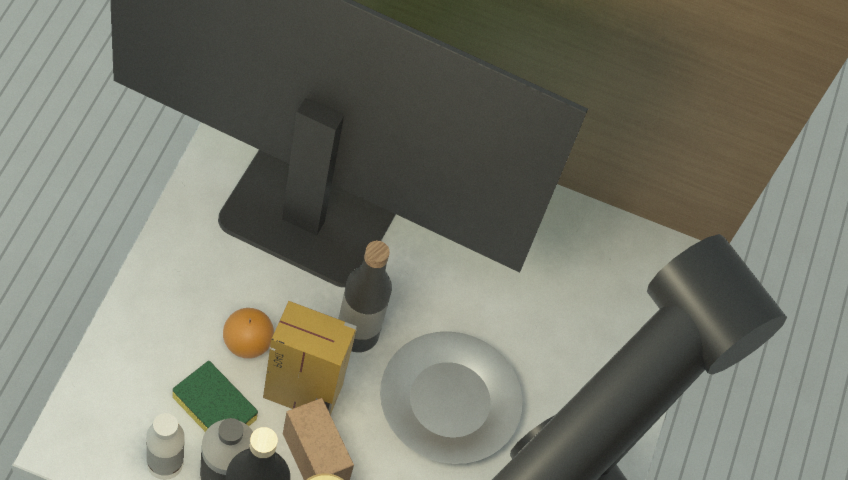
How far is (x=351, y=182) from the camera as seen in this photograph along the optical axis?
2.130m

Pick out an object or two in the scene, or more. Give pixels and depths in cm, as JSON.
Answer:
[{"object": "plate", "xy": [451, 397], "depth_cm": 214.2}, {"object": "bottle", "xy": [165, 447], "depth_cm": 194.8}]

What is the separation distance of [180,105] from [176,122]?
3.169 feet

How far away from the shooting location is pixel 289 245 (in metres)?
2.215

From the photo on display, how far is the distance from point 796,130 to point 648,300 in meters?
0.350

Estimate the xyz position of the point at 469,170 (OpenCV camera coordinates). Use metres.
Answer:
(0.057, -0.087, 1.989)

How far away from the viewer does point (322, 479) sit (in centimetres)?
194.5

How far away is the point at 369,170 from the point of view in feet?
6.850

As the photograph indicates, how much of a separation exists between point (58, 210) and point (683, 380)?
1611 mm

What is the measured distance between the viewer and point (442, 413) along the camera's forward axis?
2.128 m

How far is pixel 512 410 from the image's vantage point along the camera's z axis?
2.136m

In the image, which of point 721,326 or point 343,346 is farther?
point 343,346

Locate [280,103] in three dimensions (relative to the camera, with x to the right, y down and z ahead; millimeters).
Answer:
(-186, -177, 2052)

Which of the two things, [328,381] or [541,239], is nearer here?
[328,381]

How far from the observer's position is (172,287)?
7.110 feet

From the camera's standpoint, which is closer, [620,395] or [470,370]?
[620,395]

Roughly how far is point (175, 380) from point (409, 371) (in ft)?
1.029

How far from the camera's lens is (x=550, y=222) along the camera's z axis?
230.8 centimetres
